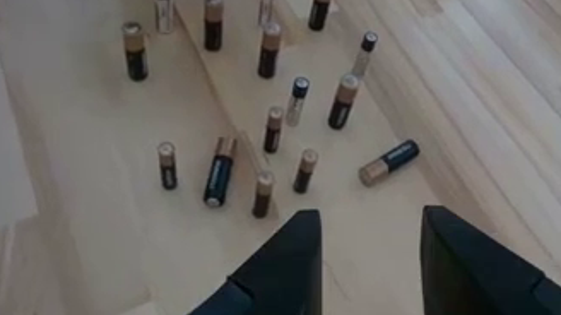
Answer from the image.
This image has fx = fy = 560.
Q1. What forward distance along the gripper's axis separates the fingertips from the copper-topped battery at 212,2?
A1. 31.4 cm

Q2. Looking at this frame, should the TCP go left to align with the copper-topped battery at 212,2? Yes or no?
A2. Yes

